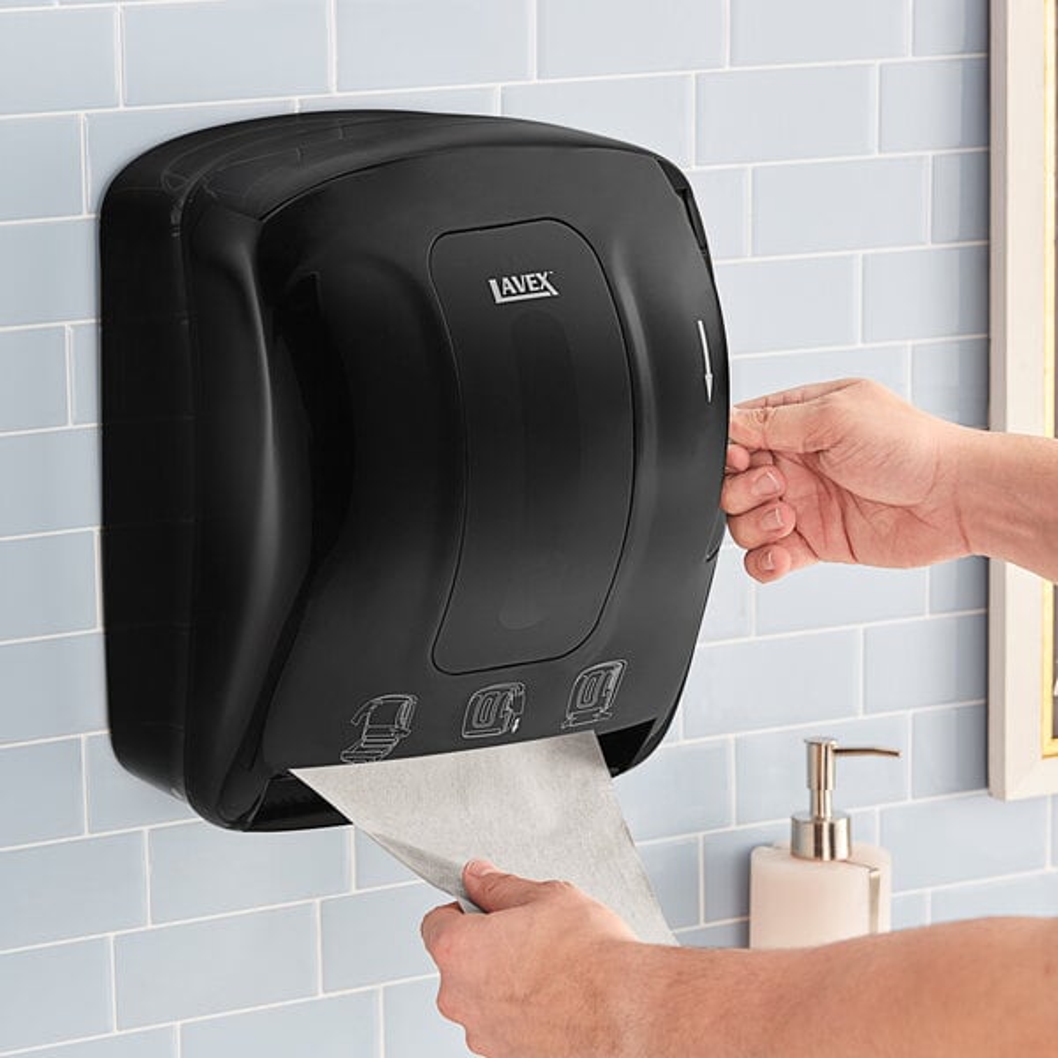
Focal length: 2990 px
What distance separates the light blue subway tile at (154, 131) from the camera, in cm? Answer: 186
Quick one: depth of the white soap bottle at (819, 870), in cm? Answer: 208
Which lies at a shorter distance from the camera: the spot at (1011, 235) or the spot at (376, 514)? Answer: spot at (376, 514)
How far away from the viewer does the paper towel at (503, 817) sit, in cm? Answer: 185
